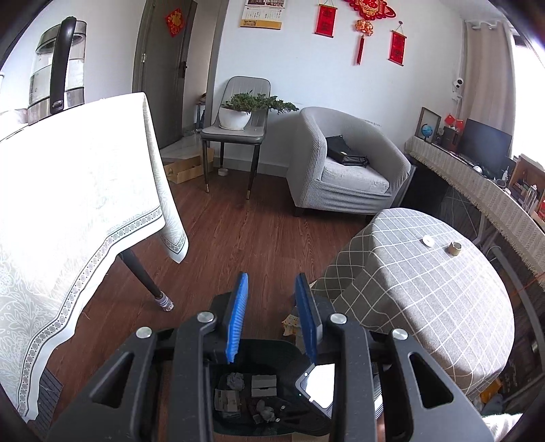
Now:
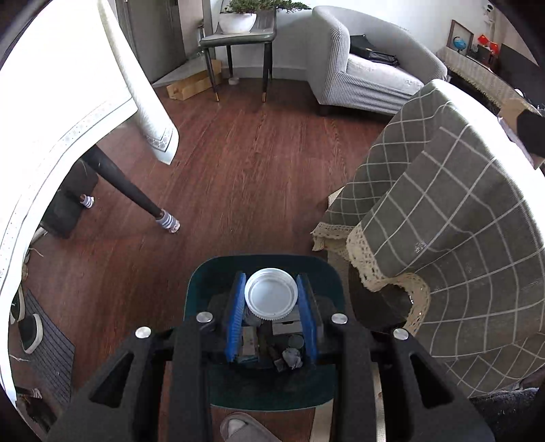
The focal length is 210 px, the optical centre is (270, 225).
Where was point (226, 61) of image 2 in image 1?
[218, 150]
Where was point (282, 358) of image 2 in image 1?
[259, 414]
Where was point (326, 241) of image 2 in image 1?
[295, 328]
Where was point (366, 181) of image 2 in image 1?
[324, 289]
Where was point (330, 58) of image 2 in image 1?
[309, 166]
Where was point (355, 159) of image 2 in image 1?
[322, 258]
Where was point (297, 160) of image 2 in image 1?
[273, 260]
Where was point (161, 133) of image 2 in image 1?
[177, 240]
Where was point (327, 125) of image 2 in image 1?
[300, 226]
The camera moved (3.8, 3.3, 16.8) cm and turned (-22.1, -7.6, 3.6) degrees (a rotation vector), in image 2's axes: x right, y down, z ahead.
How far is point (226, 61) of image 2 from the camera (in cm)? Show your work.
Match in image 1: (218, 150)
Lens distortion: too large to triangulate
Estimated depth ≈ 120.9 cm
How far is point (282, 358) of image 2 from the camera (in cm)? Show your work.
Match in image 1: (259, 414)
Lens distortion: too large to triangulate
Estimated depth ≈ 41.5 cm
